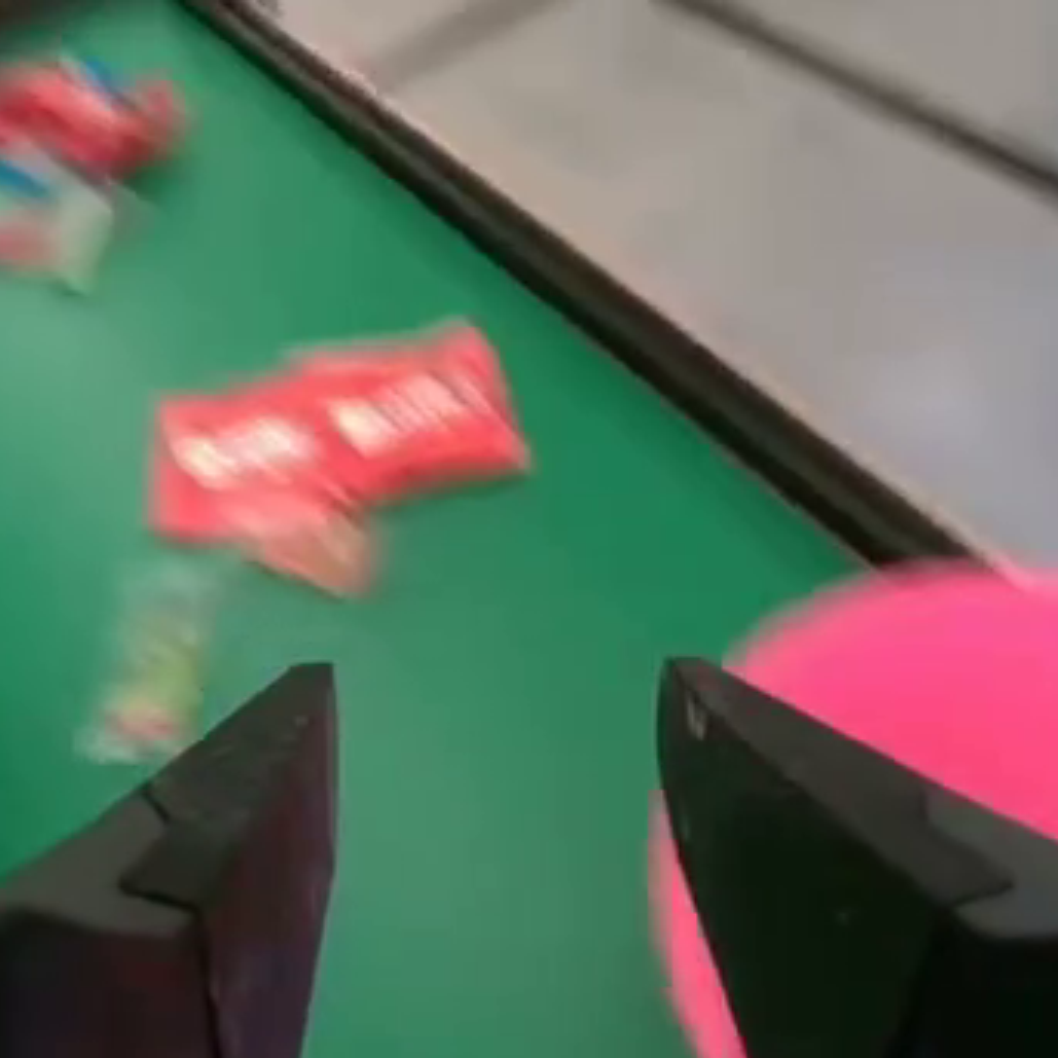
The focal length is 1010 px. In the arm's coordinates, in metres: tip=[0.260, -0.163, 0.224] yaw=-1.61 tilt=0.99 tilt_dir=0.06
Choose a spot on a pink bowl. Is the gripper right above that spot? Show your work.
Pink bowl: pixel (1019, 769)
Going straight down, the gripper lands at: (553, 1054)
Offset right in the picture ≈ 0.116 m
Offset up in the picture ≈ 0.046 m
Picture right, in the arm's axes = (cos(yaw), sin(yaw)) = (cos(-1.61), sin(-1.61)) = (-0.039, -0.999)
Picture up, in the arm's axes = (-sin(yaw), cos(yaw)) = (0.999, -0.039)
Move = offset right · picture right + offset up · picture up = 0.116 · (-0.039, -0.999) + 0.046 · (0.999, -0.039) = (0.041, -0.118) m
Target = tip + move = (0.260, -0.163) + (0.041, -0.118) = (0.301, -0.281) m
Distance to move = √(0.041² + (-0.118)²) = 0.125 m
Lined up (within 0.02 m)? 0.125 ≥ 0.02, so no
